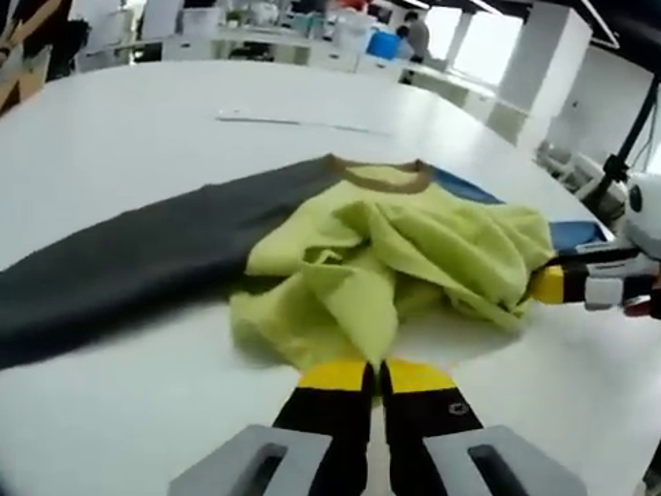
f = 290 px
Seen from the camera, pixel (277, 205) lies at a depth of 23.8 centimetres.
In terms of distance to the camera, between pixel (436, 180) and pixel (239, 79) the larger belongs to pixel (239, 79).
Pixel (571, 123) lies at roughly 307.4 centimetres from the camera.
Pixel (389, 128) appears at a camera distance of 46.7 centimetres.
